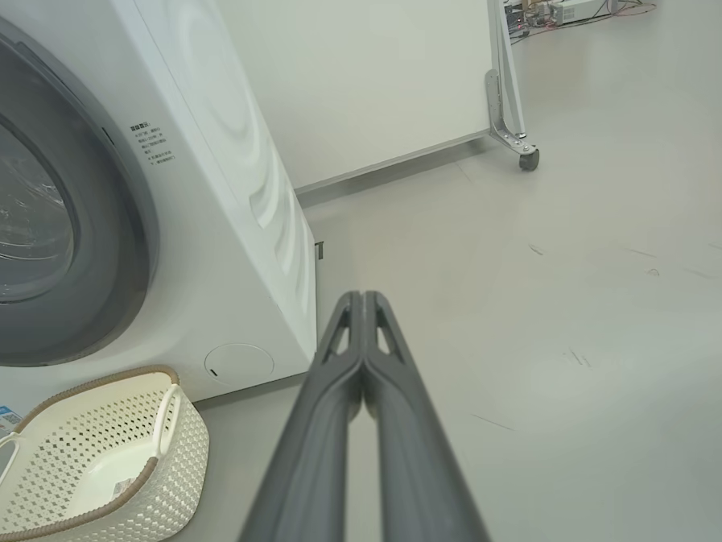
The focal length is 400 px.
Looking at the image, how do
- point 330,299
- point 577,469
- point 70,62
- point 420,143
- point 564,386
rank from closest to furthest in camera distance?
point 70,62 → point 577,469 → point 564,386 → point 330,299 → point 420,143

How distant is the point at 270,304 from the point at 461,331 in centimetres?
34.3

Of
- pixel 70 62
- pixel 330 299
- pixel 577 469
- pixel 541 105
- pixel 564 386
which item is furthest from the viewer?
pixel 541 105

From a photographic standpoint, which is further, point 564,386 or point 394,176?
point 394,176

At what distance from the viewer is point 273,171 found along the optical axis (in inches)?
33.14

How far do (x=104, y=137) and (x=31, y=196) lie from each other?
150 mm

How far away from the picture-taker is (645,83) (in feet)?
4.39

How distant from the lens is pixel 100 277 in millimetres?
468

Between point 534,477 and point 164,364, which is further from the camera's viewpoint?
point 164,364

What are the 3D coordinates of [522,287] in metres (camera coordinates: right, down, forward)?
(0.305, 0.031, 0.748)

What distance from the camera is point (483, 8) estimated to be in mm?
1006

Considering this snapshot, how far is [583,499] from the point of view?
443mm

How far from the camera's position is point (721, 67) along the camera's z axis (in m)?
1.30

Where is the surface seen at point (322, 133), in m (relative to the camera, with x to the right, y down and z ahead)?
(-0.109, -0.380, 1.108)

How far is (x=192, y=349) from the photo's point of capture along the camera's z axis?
60.5 cm

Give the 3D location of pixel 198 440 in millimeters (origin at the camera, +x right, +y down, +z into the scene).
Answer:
(-254, 263, 581)

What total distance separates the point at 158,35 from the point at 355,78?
684mm

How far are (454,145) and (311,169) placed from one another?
1.601 feet

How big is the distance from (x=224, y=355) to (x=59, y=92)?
1.321 ft

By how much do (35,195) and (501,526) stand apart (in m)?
0.69

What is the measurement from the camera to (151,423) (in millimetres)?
650

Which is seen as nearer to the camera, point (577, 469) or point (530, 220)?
point (577, 469)

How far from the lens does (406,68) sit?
3.456ft
